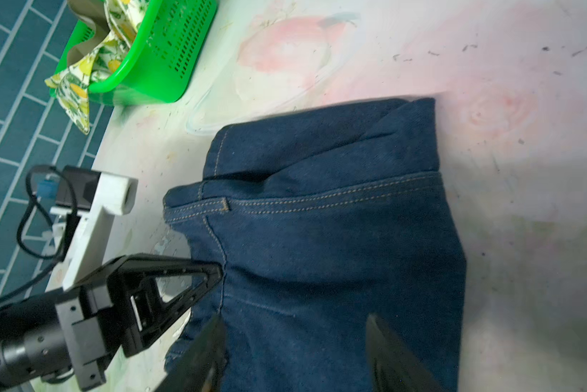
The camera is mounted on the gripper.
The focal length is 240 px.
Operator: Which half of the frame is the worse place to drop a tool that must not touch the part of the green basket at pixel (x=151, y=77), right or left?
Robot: Left
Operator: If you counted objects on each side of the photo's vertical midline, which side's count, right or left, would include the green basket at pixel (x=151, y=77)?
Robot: Left
